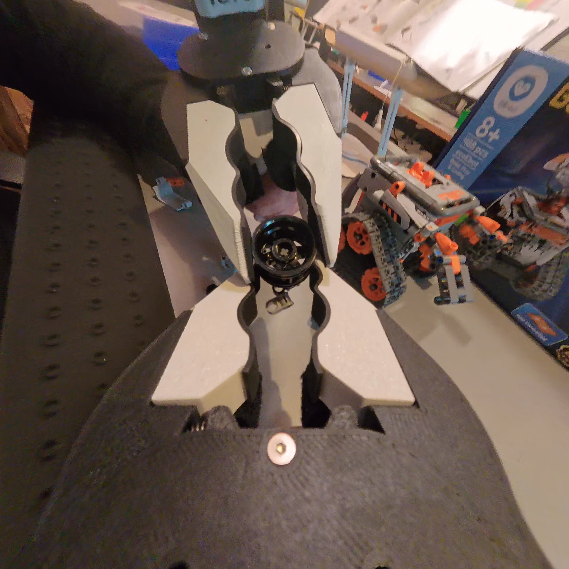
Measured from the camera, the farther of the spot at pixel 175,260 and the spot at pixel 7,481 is the spot at pixel 175,260.
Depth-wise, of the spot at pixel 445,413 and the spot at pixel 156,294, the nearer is the spot at pixel 445,413.
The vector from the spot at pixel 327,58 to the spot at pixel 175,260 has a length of 248.9 cm.
